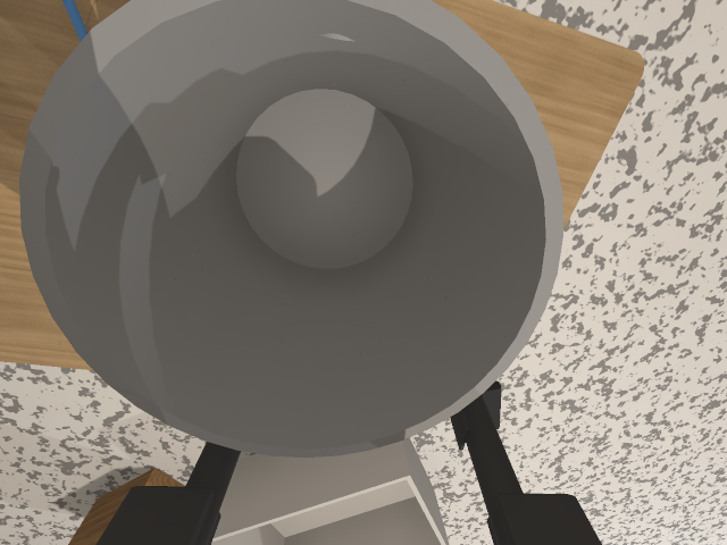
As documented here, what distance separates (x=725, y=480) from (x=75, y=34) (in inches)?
22.19

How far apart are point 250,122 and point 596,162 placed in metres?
0.16

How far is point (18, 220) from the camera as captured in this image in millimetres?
137

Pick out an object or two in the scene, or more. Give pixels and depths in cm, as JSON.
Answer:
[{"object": "tray", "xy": [326, 483], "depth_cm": 18.1}, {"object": "mug", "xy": [292, 217], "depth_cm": 14.3}]

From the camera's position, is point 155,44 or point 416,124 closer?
point 155,44

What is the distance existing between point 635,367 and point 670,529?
273 mm

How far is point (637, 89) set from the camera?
0.450ft

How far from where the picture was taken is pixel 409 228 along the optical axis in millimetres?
138

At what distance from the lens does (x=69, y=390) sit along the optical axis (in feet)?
0.59

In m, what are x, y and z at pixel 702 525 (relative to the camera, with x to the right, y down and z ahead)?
(0.364, 0.271, 0.328)

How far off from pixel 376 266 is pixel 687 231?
0.584 ft

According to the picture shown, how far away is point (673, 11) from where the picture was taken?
4.95 inches

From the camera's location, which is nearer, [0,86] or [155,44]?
[155,44]

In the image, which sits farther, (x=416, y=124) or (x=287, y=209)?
(x=287, y=209)

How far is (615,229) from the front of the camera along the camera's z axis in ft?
0.55

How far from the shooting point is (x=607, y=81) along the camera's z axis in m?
0.13

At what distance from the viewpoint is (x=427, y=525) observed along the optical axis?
0.23m

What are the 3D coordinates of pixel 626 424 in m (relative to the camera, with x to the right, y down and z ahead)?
(0.207, 0.119, 0.241)
